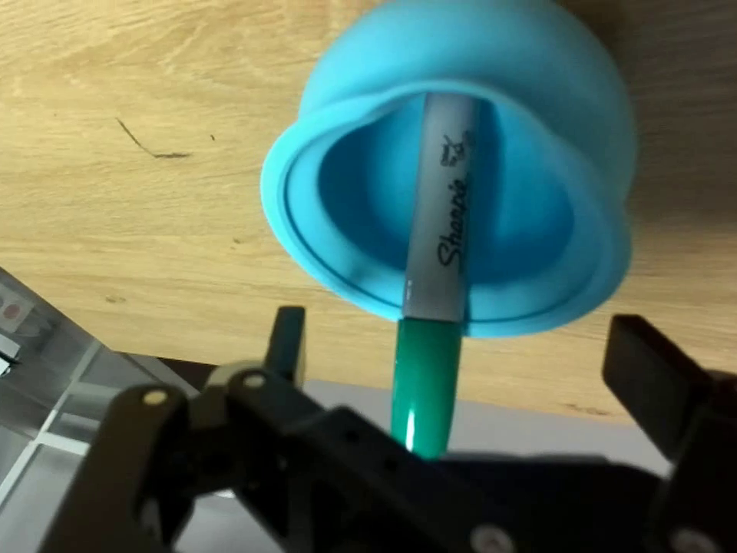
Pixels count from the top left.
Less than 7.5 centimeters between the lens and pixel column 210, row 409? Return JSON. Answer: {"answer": false}
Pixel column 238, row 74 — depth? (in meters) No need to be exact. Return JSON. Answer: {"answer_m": 0.22}
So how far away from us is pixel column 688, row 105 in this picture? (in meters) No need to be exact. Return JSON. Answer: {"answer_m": 0.18}
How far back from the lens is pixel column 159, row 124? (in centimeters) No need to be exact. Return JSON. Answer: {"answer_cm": 26}
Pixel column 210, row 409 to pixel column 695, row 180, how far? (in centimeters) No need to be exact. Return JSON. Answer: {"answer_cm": 18}
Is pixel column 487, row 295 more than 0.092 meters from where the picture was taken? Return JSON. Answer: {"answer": true}
